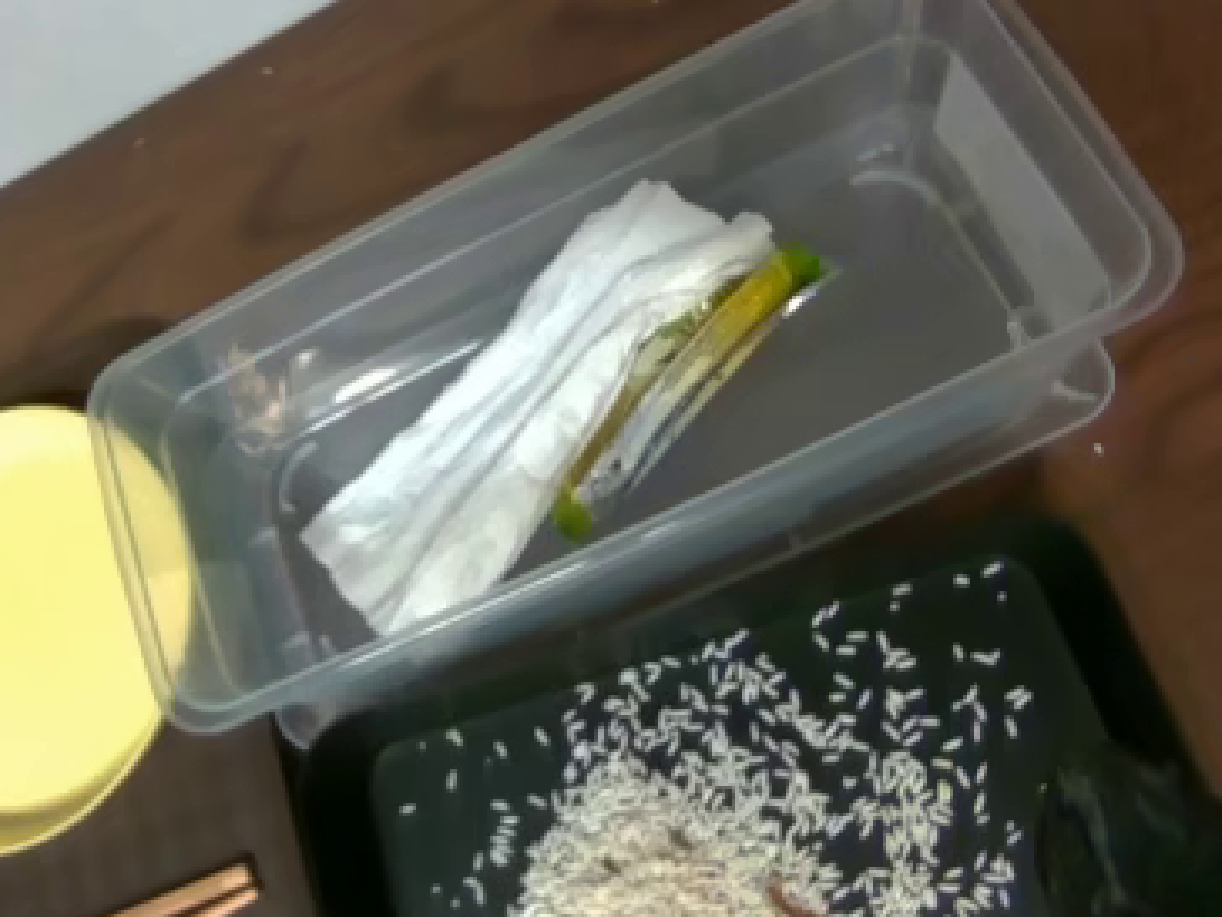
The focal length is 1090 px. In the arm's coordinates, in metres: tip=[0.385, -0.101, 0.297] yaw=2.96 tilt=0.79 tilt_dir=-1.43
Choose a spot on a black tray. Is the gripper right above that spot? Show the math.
Black tray: at (387, 854)
Going straight down, the gripper lands at: (759, 794)
Offset right in the picture ≈ -0.134 m
Offset up in the picture ≈ -0.023 m
Picture right, in the arm's axes = (cos(yaw), sin(yaw)) = (cos(2.96), sin(2.96)) = (-0.984, 0.181)
Picture up, in the arm's axes = (-sin(yaw), cos(yaw)) = (-0.181, -0.984)
Move = offset right × picture right + offset up × picture up = -0.134 × (-0.984, 0.181) + (-0.023) × (-0.181, -0.984) = (0.136, -0.002) m
Goal = tip + move = (0.385, -0.101) + (0.136, -0.002) = (0.521, -0.103) m
Length of the move = √(0.136² + (-0.002)²) = 0.136 m
Lined up (within 0.02 m)? 0.136 ≥ 0.02, so no
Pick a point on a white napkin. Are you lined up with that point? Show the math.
White napkin: at (417, 532)
Going straight down, the gripper lands at: (759, 794)
Offset right in the picture ≈ -0.117 m
Offset up in the picture ≈ 0.092 m
Picture right, in the arm's axes = (cos(yaw), sin(yaw)) = (cos(2.96), sin(2.96)) = (-0.984, 0.181)
Picture up, in the arm's axes = (-sin(yaw), cos(yaw)) = (-0.181, -0.984)
Move = offset right × picture right + offset up × picture up = -0.117 × (-0.984, 0.181) + 0.092 × (-0.181, -0.984) = (0.098, -0.112) m
Goal = tip + move = (0.385, -0.101) + (0.098, -0.112) = (0.483, -0.213) m
Length of the move = √(0.098² + (-0.112)²) = 0.149 m
Lined up (within 0.02 m)? 0.149 ≥ 0.02, so no
